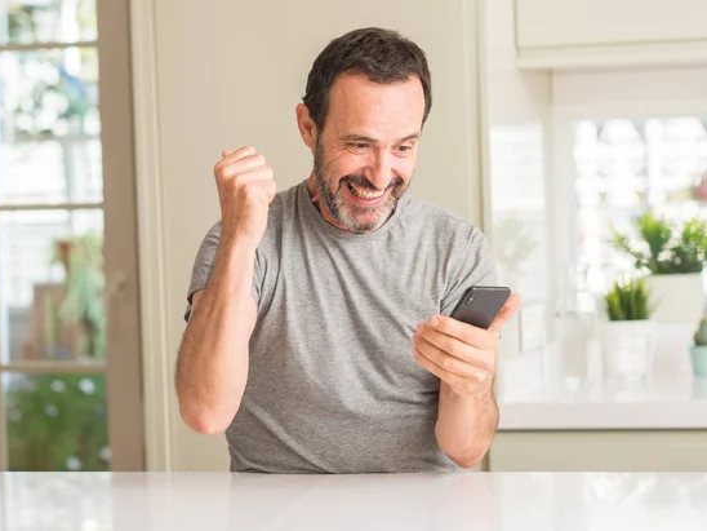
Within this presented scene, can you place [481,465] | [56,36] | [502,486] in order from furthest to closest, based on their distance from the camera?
1. [56,36]
2. [481,465]
3. [502,486]

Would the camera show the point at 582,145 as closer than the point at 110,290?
No

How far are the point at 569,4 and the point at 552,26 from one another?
0.06m

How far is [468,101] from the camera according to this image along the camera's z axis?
2314 mm

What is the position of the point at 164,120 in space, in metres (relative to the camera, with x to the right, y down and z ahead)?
(-0.43, -0.33, 2.45)

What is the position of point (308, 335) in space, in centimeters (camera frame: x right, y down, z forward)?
(-7, 11, 166)

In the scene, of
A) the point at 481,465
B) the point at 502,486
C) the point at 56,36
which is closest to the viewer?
the point at 502,486

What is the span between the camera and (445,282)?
170 centimetres

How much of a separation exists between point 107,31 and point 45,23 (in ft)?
0.84

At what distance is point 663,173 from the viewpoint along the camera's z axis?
2.95 m

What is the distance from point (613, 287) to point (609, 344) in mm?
216

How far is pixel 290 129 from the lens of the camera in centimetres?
239

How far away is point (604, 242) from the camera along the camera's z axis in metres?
2.98

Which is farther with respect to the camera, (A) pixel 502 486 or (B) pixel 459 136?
(B) pixel 459 136

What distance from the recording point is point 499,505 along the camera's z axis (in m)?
1.24

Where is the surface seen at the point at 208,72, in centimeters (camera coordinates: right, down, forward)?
(-33, -43, 243)

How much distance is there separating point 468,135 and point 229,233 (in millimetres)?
898

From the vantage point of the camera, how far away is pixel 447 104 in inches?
91.0

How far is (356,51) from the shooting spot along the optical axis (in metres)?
1.65

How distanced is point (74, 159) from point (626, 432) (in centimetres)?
149

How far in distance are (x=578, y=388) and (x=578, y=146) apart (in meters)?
0.87

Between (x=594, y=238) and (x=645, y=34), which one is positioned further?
(x=594, y=238)

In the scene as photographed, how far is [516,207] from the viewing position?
8.22 feet
